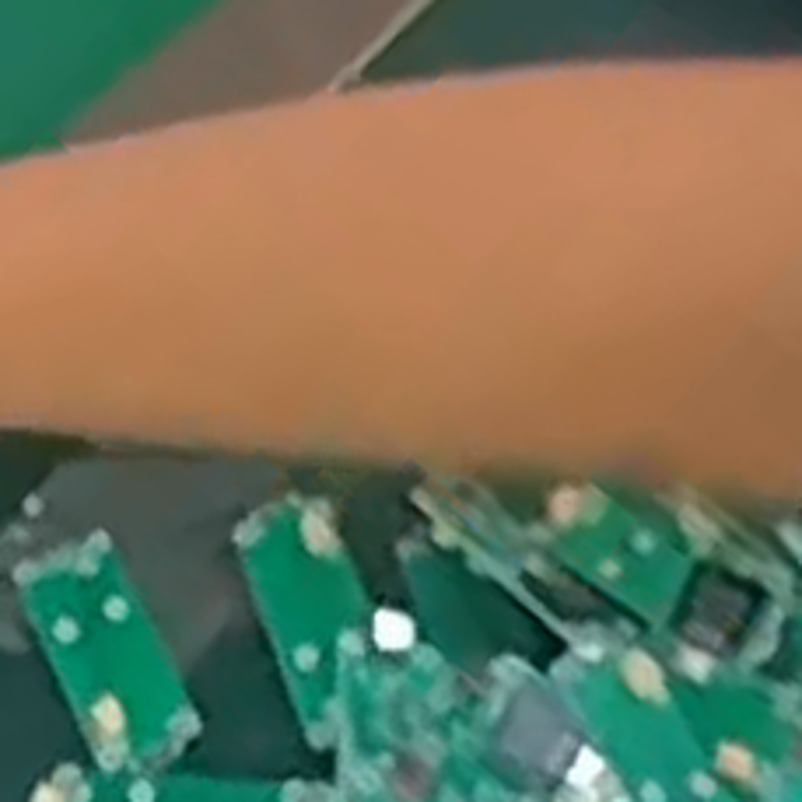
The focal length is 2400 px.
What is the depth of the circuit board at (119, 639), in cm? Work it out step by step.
Endpoints: (55, 548), (162, 770)
True size ≈ 4.6 cm
Size in pixels = √((162 − 55)² + (770 − 548)²) = 246 px
Distance from the camera = focal length × true size / size in pixels = 2400 × 4.6 / 246 = 44.9 cm
